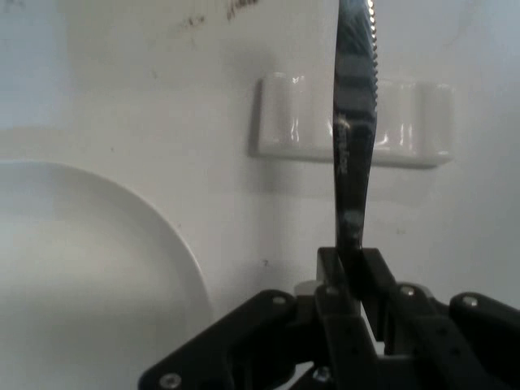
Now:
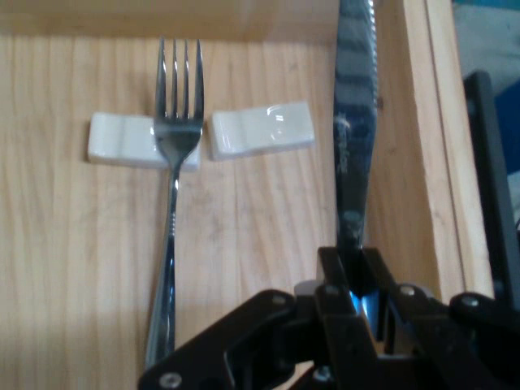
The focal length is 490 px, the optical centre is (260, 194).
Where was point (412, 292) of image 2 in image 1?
on the gripper
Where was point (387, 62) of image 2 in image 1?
out of view
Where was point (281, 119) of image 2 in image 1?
out of view
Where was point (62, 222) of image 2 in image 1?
out of view
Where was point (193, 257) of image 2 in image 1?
out of view
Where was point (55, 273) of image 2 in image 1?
out of view
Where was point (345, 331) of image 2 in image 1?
on the gripper
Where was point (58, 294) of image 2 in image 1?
out of view
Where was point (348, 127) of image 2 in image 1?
moved
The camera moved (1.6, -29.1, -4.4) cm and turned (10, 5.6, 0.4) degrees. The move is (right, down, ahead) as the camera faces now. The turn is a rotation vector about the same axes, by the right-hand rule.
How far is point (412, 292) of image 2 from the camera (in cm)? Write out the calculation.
Same point in image 1: it moves with the camera, so can't triangulate
Estimated depth ≈ 13.9 cm
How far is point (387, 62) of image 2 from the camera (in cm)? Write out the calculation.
Same point in image 1: out of view, so can't triangulate
Estimated depth ≈ 34.4 cm
